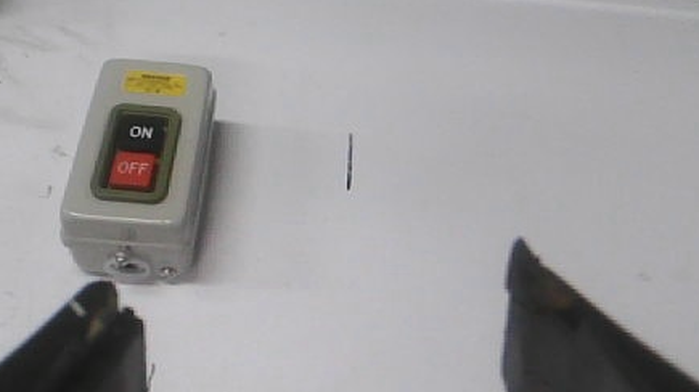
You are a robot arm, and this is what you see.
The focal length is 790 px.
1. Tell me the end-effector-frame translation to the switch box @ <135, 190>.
left: 8 centimeters, then down: 8 centimeters, then forward: 21 centimeters
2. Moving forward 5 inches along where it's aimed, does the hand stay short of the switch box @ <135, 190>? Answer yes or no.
yes
